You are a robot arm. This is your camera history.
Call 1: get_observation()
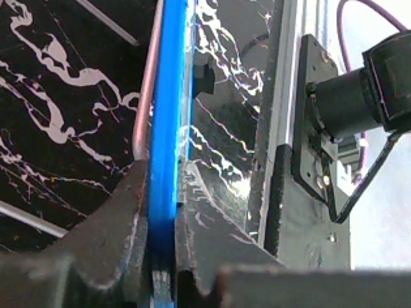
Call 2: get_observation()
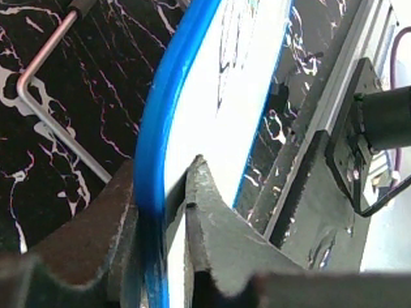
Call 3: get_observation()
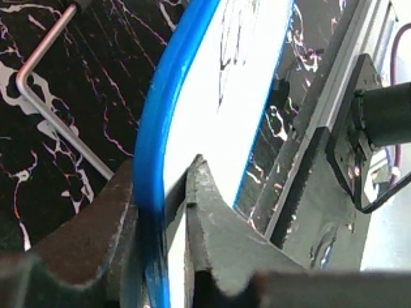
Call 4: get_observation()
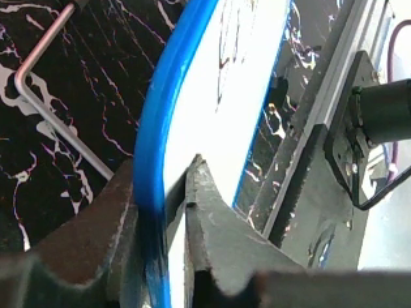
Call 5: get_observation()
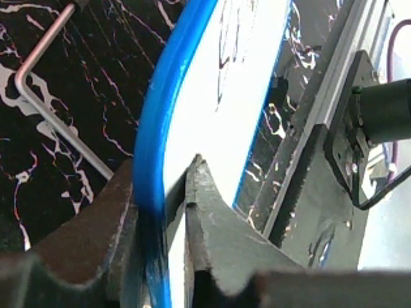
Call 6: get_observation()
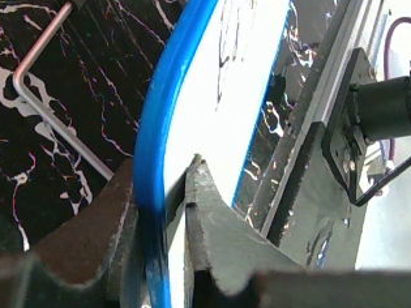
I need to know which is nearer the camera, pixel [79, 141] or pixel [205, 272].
Pixel [205, 272].
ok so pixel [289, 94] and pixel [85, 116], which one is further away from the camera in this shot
Pixel [289, 94].
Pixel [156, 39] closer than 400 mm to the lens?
Yes.
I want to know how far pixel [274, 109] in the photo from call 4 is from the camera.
436 mm.
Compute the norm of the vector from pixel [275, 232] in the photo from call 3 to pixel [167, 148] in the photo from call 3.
322 mm.
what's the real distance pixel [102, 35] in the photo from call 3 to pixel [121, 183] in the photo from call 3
180 mm.
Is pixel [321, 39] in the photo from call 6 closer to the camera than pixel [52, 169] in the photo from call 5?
No.
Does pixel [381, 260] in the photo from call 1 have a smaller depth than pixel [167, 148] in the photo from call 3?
No.
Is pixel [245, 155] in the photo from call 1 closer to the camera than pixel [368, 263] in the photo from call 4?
Yes.
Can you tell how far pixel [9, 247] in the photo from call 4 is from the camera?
219 mm.
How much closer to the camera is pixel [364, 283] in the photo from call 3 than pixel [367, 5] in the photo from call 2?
677 mm.
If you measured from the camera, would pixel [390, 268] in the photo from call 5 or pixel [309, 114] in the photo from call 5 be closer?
Pixel [309, 114] in the photo from call 5.
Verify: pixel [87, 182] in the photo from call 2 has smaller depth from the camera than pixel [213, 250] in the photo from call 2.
No.
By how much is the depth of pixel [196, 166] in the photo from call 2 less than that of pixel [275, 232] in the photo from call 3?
274 mm.
